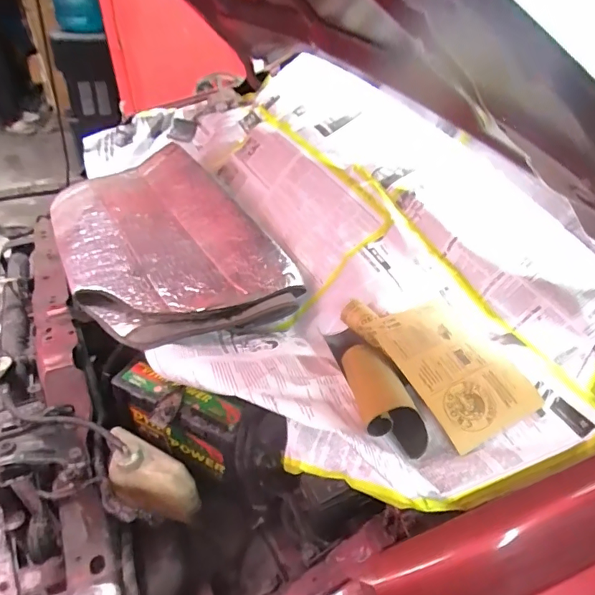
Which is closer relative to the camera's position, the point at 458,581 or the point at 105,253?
the point at 458,581

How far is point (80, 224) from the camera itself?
955mm

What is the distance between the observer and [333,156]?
94.5 centimetres

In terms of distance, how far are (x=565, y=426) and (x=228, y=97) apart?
1.380 m

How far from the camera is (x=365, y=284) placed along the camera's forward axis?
0.774 meters

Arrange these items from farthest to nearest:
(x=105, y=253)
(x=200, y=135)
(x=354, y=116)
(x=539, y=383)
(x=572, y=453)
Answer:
(x=200, y=135)
(x=354, y=116)
(x=105, y=253)
(x=539, y=383)
(x=572, y=453)

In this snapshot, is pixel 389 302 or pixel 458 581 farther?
pixel 389 302

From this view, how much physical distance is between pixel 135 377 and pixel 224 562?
0.344 metres

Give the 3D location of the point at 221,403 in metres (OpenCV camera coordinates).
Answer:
(-0.116, 0.162, 0.687)

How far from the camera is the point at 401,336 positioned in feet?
2.123

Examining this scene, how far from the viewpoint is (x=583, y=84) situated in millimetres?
231

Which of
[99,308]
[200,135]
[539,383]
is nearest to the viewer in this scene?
[539,383]

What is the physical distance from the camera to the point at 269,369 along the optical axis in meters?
0.655

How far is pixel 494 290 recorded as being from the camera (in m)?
0.697

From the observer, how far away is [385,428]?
0.557m

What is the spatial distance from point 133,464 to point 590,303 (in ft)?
2.315

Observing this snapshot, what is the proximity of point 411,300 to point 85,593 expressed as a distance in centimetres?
65.6

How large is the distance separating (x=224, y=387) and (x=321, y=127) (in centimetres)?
66.2

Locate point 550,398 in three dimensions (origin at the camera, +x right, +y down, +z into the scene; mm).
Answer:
(332, 133, 589)

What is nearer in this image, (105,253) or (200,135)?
(105,253)

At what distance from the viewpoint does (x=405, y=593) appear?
45.8 centimetres

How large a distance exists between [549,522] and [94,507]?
0.654 metres

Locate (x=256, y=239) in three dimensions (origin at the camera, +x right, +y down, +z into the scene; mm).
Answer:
(-83, -120, 923)
